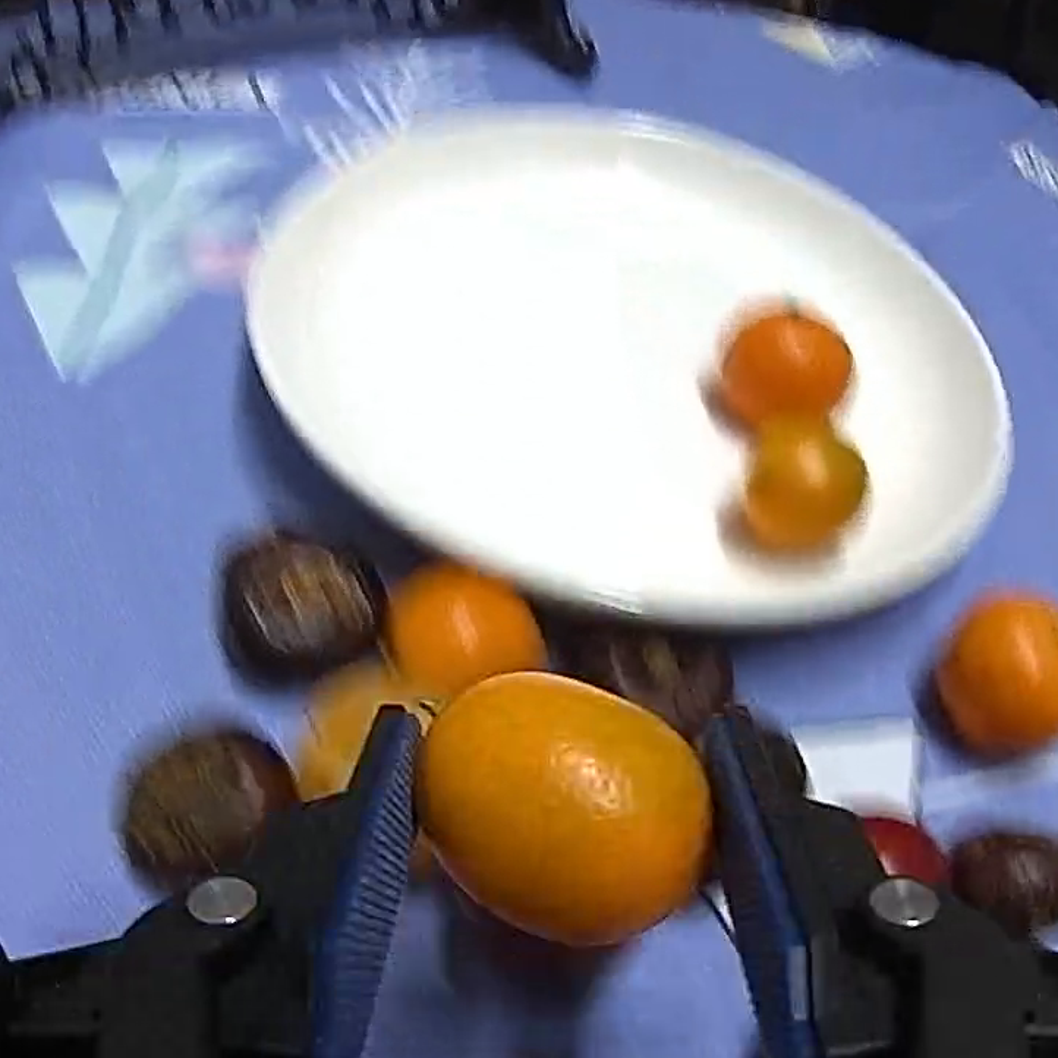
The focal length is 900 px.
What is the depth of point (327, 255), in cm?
29.2
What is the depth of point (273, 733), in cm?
20.3
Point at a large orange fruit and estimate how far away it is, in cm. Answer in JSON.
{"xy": [564, 808], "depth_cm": 10.2}
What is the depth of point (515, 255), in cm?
33.3
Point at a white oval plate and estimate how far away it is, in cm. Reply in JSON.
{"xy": [484, 321], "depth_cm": 30.4}
